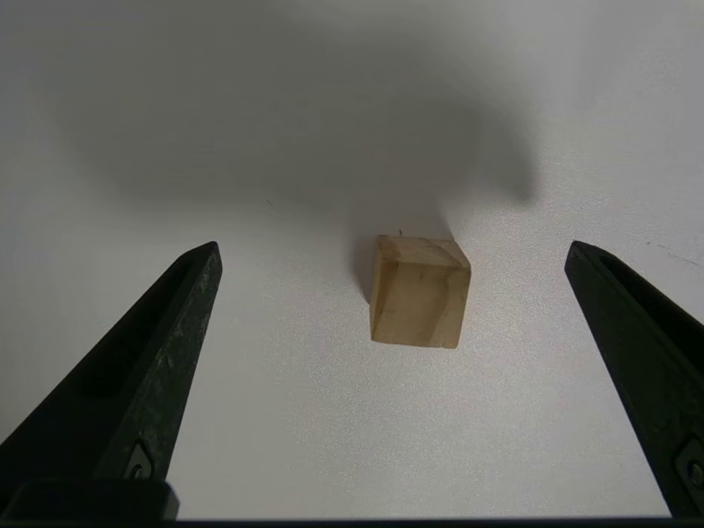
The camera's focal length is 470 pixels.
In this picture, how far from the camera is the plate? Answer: I'd need a view that shows the plate, and this one doesn't.
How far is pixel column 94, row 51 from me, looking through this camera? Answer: Its depth is about 0.132 m.
